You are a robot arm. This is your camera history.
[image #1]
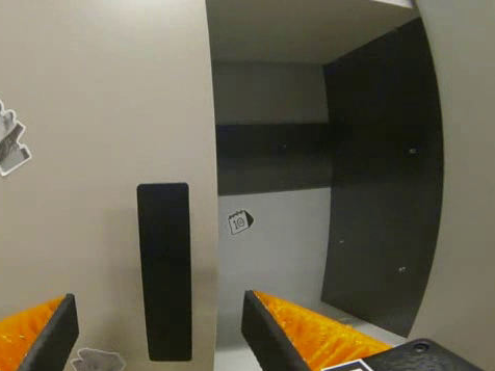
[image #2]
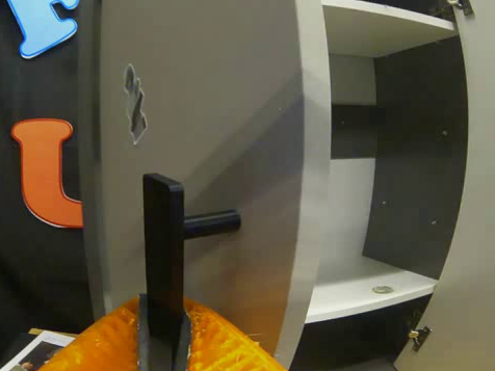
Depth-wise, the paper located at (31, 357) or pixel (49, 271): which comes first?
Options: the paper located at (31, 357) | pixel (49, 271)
the paper located at (31, 357)
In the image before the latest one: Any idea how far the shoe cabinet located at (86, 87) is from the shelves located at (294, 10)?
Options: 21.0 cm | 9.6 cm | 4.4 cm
21.0 cm
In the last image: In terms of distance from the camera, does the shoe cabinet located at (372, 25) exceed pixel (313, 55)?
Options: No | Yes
Yes
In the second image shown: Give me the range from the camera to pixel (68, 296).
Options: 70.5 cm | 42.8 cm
70.5 cm
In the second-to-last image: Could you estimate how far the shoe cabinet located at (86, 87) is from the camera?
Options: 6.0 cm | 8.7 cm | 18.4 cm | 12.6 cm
18.4 cm
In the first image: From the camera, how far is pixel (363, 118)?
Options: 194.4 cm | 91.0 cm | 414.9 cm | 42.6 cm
42.6 cm
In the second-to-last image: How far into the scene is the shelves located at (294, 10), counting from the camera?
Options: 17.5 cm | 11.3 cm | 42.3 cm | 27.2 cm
27.2 cm
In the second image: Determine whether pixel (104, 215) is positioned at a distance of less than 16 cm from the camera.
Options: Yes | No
No
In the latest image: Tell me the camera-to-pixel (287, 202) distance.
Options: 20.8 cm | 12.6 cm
12.6 cm
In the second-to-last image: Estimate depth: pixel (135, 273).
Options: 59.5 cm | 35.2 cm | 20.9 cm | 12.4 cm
20.9 cm
